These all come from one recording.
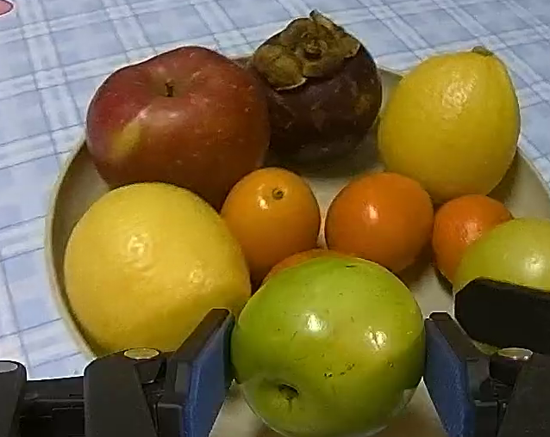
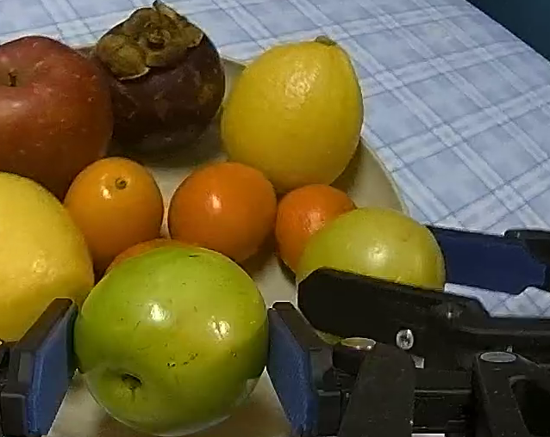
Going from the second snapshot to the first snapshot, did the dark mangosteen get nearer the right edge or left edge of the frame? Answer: Right edge.
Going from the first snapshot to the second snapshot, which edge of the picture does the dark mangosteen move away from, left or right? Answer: Right.
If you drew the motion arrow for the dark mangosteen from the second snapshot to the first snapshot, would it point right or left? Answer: Right.
